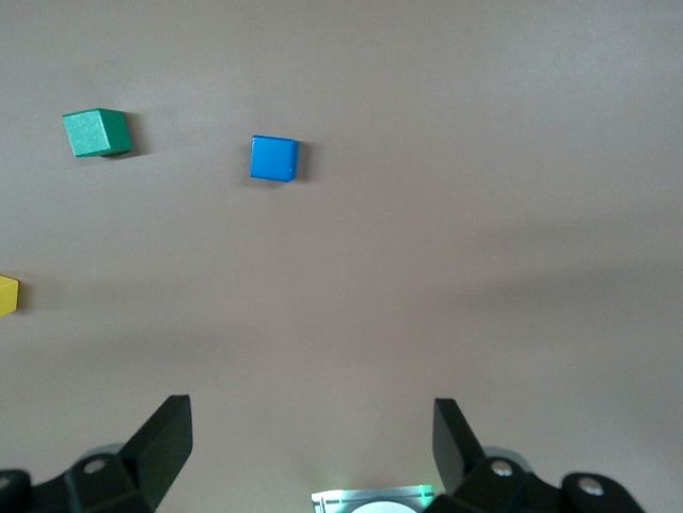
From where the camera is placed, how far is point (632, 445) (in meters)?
0.617

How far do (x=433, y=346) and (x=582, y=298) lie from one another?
21.3 cm

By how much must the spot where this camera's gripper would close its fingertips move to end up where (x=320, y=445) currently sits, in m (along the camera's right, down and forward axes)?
(-0.026, 0.231, 0.477)

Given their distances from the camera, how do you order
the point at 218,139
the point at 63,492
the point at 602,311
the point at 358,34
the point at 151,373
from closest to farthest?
the point at 63,492 → the point at 358,34 → the point at 218,139 → the point at 602,311 → the point at 151,373

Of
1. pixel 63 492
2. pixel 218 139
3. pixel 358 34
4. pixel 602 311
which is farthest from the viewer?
pixel 602 311

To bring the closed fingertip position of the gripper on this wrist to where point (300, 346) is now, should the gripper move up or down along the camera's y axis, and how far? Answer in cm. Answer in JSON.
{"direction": "down", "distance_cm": 6.9}

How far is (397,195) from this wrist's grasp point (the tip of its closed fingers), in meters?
0.410

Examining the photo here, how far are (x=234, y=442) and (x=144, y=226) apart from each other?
0.359 m

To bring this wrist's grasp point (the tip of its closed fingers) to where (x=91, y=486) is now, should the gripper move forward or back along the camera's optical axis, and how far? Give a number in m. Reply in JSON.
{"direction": "back", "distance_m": 0.065}

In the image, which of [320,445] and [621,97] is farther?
[320,445]

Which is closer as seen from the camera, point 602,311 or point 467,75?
point 467,75

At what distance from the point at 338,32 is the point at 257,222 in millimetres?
257

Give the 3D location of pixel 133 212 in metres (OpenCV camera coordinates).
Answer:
(-0.287, -0.063, 0.561)

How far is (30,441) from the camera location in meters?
0.663

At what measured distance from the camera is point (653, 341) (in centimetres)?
57.4

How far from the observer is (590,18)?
1.574 feet

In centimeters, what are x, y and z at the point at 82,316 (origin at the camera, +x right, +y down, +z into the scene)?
(-38.5, 8.6, 60.3)

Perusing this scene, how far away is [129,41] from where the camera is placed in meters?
0.507

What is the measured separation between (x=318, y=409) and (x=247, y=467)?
6.31 inches

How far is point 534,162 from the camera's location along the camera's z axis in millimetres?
522

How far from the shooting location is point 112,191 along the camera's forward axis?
55.5cm

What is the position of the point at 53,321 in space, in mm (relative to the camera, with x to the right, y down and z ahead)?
(-431, 93, 608)

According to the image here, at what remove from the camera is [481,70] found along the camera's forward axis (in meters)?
0.498

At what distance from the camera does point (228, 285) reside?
1.907 feet

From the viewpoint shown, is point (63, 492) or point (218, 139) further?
point (218, 139)

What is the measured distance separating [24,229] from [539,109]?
709 mm

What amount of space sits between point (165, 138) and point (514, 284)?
1.654 feet
